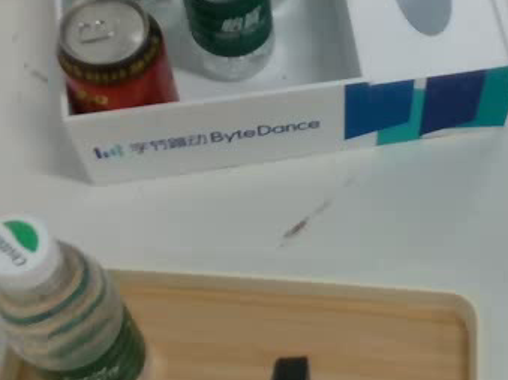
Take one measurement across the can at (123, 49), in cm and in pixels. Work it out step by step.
Actual span ≈ 6.1 cm
Opposite edges: (61, 66), (161, 40)
Span in pixels = √((161 − 61)² + (66 − 40)²) = 103 px
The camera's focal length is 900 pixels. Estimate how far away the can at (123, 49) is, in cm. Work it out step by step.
Depth = focal length × actual span / span in pixels = 900 × 6.1 / 103 = 53.3 cm
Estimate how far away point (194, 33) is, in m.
0.64
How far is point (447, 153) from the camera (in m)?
0.66
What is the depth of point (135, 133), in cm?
58.8
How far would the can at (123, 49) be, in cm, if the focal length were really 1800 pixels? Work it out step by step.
Depth = focal length × actual span / span in pixels = 1800 × 6.1 / 103 = 106.6 cm
